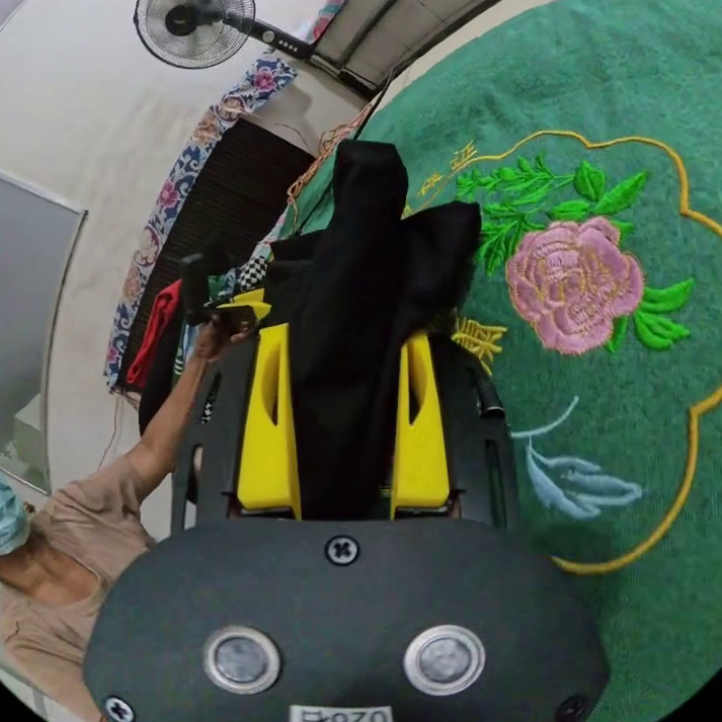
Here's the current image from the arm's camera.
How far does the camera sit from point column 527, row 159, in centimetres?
About 12.5 cm
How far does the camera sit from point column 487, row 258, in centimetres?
About 14.0 cm
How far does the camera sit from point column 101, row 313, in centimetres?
About 99.1 cm
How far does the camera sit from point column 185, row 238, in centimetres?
About 95.4 cm
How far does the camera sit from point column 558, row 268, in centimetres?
About 10.6 cm
